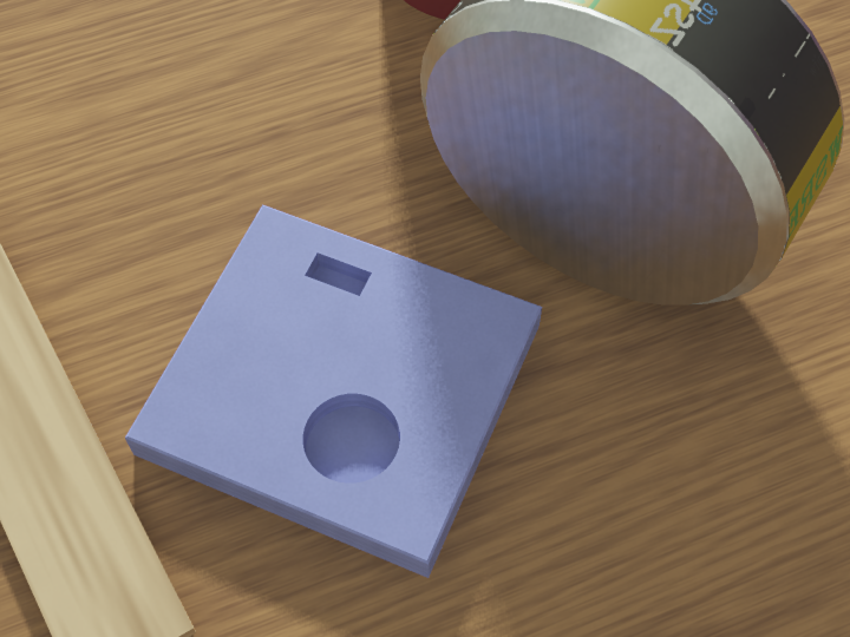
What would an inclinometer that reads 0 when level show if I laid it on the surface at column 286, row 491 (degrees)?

0 deg

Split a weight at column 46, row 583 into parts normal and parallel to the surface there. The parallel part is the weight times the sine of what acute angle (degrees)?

0 deg

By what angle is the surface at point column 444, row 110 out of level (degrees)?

90 deg

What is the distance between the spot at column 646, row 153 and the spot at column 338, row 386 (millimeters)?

83 mm

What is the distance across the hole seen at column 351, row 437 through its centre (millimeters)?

21 mm

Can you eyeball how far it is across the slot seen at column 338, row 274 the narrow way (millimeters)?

7 mm

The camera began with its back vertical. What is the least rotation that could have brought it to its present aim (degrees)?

61 deg

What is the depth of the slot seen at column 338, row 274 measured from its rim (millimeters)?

6 mm

